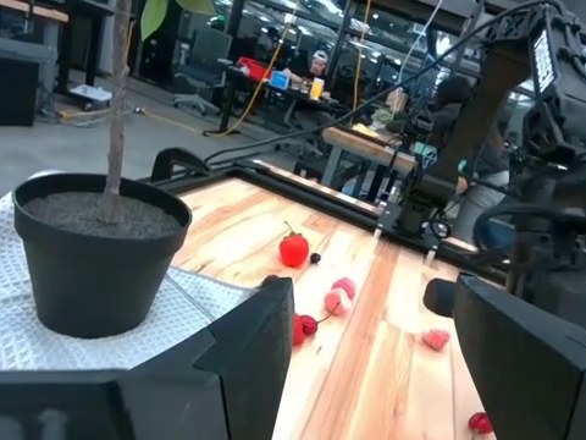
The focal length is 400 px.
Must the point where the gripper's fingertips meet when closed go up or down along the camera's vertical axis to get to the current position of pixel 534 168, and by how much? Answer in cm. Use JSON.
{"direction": "up", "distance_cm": 6.6}

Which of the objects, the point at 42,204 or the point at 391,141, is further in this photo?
the point at 391,141

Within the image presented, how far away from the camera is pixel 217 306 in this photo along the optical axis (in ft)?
1.32

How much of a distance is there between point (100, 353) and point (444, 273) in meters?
0.55

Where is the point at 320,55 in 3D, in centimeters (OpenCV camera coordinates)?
(29.6, -171.9, 414.1)

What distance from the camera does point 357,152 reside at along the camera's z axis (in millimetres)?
2026

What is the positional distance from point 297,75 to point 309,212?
3.73 m

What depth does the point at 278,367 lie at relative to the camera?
0.09 meters

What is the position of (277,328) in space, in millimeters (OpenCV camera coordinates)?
(-3, 23, 86)

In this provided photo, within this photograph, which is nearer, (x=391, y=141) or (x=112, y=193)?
(x=112, y=193)

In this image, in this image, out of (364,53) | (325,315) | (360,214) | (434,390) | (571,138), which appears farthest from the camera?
(364,53)

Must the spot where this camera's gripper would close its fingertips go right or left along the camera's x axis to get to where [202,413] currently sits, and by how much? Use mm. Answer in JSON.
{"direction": "left", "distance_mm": 34}

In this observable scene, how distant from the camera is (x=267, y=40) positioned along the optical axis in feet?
14.44

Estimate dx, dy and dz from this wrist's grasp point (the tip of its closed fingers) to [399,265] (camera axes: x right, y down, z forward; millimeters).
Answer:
(157, 56, 537)

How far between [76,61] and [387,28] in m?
3.00

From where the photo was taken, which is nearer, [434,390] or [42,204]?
[42,204]

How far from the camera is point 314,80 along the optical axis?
3968mm

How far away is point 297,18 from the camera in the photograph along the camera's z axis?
4281mm

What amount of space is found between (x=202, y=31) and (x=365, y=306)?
4.80m

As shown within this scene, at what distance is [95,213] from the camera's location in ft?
1.09

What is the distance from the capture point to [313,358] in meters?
0.37

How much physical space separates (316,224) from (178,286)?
34.0 cm

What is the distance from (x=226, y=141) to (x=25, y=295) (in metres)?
4.01

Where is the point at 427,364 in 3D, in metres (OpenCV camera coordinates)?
(0.146, 0.157, 0.413)

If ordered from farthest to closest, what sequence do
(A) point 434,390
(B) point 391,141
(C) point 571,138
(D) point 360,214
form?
(B) point 391,141
(D) point 360,214
(A) point 434,390
(C) point 571,138

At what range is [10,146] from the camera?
8.668 feet

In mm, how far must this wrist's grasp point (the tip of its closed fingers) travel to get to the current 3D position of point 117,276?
241
